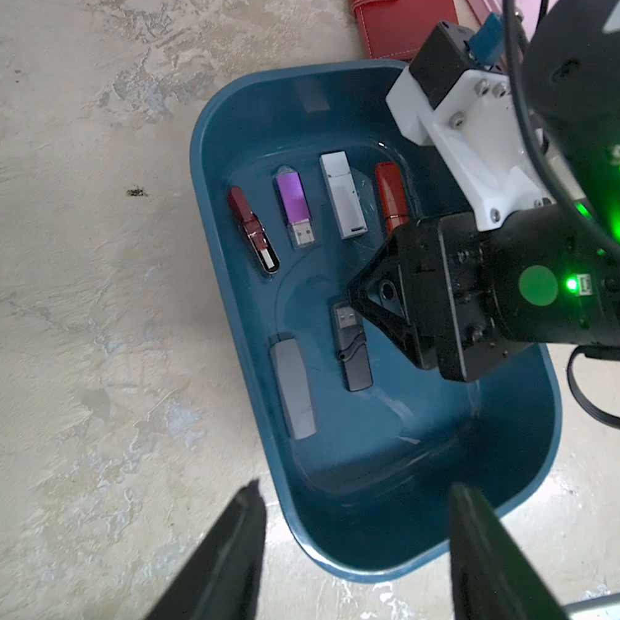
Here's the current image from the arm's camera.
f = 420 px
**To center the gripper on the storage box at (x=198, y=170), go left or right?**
Left.

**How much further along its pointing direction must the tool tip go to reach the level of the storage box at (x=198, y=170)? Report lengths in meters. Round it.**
Approximately 0.14 m.

